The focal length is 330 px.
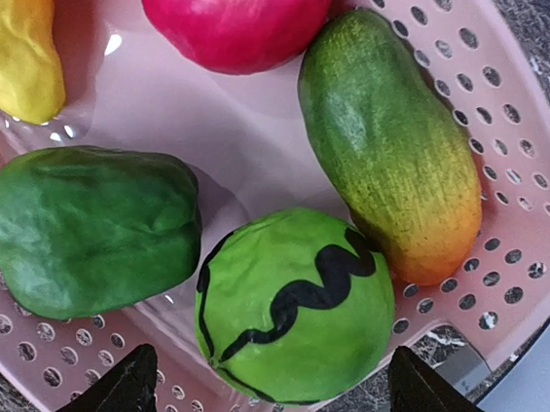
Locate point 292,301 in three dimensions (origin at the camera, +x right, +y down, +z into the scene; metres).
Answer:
(0.005, 0.029, 0.097)

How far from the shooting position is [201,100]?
0.150 metres

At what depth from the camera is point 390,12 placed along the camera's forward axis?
0.347 ft

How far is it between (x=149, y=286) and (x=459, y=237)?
119mm

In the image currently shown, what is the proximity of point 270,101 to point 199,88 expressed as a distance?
34 mm

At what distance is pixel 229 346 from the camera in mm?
99

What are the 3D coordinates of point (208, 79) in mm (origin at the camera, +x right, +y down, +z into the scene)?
(-31, -60, 148)

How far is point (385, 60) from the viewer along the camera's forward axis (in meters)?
0.103

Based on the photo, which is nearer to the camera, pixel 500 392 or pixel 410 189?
pixel 410 189

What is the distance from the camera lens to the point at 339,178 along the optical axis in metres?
0.123

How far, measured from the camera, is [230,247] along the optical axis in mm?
115

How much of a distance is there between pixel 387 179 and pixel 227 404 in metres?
0.157

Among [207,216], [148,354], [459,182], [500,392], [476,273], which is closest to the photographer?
[148,354]

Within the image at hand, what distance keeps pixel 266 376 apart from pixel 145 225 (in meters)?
0.063

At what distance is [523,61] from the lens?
76 mm

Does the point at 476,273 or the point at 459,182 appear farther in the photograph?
the point at 476,273

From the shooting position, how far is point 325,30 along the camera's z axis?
0.357 feet

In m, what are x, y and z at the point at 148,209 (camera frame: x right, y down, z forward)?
(-0.043, 0.001, 0.107)

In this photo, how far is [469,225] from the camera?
11.7 cm

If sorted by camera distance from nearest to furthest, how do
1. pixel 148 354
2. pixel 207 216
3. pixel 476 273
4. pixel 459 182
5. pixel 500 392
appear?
pixel 148 354, pixel 459 182, pixel 476 273, pixel 207 216, pixel 500 392

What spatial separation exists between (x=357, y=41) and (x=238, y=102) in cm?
6.6

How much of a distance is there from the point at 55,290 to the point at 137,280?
1.28 inches

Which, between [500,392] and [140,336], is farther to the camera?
[500,392]
